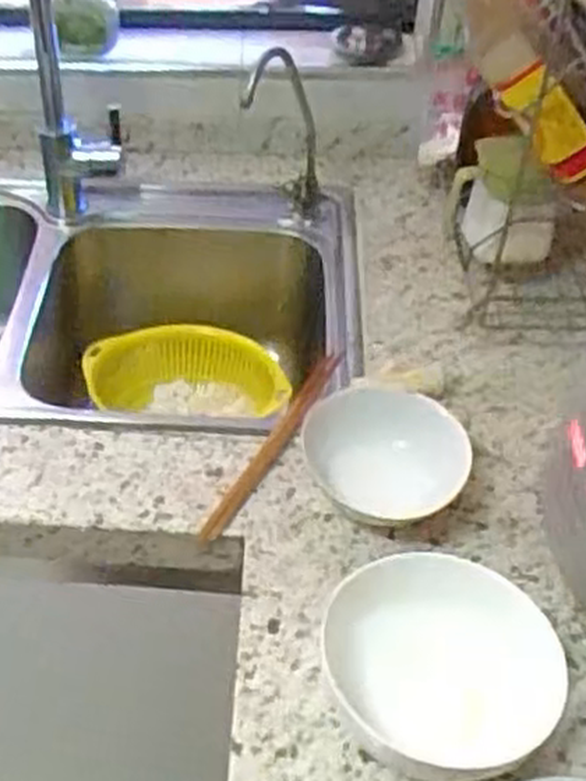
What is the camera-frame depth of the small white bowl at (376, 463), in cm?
78.4
